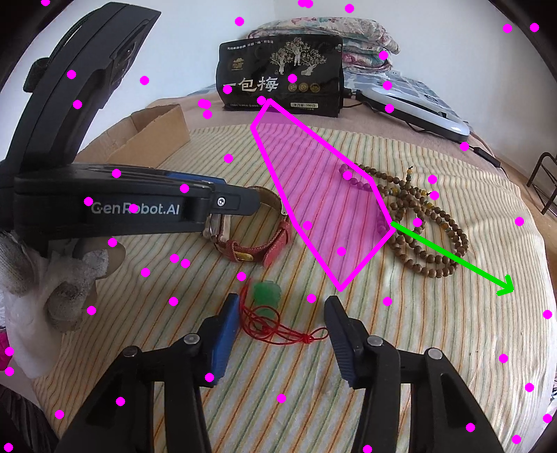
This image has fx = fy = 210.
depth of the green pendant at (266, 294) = 0.130 metres
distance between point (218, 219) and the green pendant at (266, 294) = 0.062 metres
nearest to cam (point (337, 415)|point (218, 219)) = Point (337, 415)
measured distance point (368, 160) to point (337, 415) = 0.233 metres
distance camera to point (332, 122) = 0.292 metres
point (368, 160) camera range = 0.211 metres
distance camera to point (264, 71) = 0.289 metres
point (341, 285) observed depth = 0.132 metres
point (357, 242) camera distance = 0.149 metres
